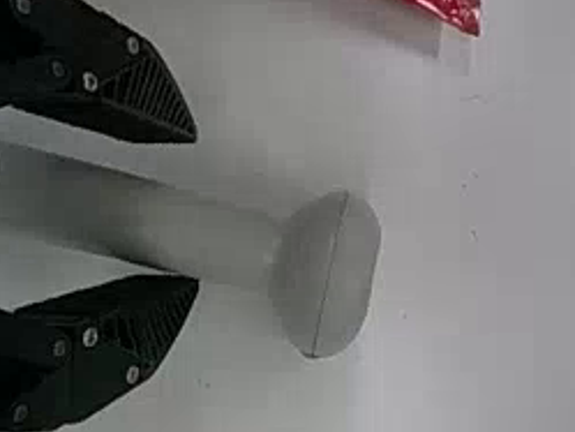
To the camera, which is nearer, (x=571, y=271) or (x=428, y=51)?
(x=428, y=51)

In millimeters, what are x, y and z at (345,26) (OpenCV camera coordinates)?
(32, -104, 272)

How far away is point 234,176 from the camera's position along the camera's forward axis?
24.0cm

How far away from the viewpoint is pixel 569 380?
0.33 meters

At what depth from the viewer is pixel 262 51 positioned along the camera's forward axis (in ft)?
0.82

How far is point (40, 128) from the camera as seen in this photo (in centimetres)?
21.0

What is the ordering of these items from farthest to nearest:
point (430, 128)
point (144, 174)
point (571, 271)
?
point (571, 271) > point (430, 128) > point (144, 174)

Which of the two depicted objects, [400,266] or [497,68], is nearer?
[400,266]

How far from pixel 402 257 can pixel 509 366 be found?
10.9 cm

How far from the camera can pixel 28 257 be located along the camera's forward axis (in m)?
0.21

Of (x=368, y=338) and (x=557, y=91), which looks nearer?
(x=368, y=338)

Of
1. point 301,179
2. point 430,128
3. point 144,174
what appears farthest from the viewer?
point 430,128

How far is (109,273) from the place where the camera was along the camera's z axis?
21.8 centimetres

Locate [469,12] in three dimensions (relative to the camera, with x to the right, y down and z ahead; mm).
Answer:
(106, -119, 278)

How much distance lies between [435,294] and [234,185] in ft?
0.44

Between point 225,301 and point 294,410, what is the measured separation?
64 millimetres

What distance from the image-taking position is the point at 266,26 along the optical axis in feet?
0.83

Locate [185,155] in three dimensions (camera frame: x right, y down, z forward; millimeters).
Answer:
(-44, -27, 232)

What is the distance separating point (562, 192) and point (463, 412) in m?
0.17

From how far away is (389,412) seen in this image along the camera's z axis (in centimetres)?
26.6

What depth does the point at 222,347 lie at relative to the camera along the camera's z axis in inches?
9.20

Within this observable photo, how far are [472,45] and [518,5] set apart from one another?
2.42 inches

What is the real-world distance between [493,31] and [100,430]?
0.32m
